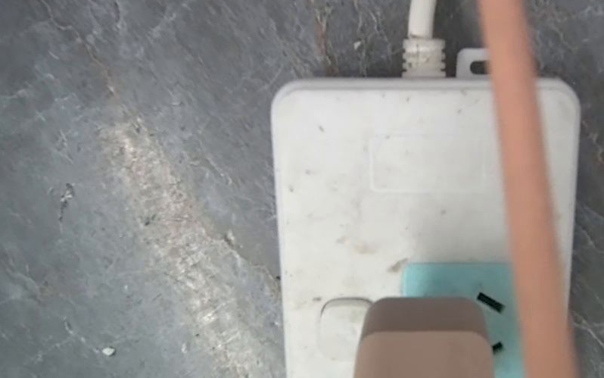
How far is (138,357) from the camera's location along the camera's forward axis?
18.7 centimetres

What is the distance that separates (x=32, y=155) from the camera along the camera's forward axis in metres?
0.182

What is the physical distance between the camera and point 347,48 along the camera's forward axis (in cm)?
15.4

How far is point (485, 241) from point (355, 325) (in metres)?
0.040

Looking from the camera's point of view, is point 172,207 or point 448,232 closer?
point 448,232

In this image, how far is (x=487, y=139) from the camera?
12.0cm

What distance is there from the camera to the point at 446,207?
0.124m

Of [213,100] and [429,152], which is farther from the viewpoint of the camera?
[213,100]

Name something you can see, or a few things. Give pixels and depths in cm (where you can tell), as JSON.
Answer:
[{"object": "white power strip", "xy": [386, 179], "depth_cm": 12.6}, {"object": "blue socket", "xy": [455, 287]}]

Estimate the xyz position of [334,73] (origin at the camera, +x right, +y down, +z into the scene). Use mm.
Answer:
(11, -32, 156)

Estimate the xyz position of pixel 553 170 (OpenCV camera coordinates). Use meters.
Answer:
(0.069, -0.005, 0.128)

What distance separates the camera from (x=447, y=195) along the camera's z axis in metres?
0.124

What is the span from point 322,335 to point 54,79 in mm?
109

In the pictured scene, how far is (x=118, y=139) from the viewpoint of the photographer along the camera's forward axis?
0.573 feet

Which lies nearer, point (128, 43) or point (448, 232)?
point (448, 232)

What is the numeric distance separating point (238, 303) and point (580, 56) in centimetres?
13.1

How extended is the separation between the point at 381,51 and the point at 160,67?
0.066m

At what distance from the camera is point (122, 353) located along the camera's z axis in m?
0.188
